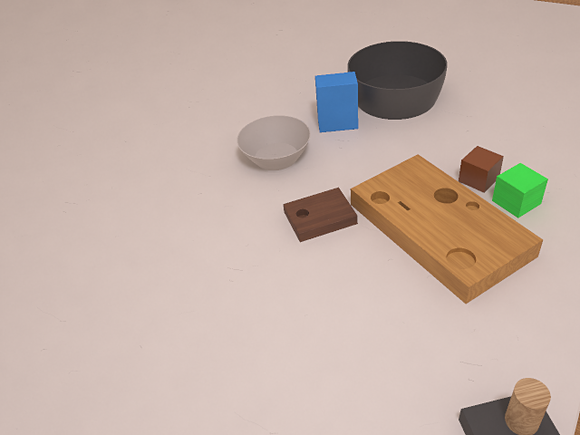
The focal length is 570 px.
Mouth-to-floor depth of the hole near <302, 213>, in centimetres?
0.9 centimetres

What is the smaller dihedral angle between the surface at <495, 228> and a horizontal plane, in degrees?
0°

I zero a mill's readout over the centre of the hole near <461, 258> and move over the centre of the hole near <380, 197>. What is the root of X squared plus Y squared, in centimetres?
12.2 centimetres

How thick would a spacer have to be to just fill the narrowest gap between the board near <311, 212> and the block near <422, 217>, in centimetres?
0.6 centimetres

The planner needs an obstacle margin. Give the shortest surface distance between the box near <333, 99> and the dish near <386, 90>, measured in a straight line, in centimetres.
0.7 centimetres

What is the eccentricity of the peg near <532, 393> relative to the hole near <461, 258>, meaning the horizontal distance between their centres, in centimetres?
17.0 centimetres

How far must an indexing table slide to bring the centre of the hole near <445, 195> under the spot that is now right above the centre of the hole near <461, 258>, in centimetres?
9.6 centimetres

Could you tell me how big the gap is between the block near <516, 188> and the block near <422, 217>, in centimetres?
2.9 centimetres

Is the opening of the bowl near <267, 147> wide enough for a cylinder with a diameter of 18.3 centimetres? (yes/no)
No

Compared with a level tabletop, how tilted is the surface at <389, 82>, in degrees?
0°

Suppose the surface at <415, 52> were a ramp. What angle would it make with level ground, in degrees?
84°

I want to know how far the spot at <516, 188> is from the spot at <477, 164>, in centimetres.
5.8 centimetres

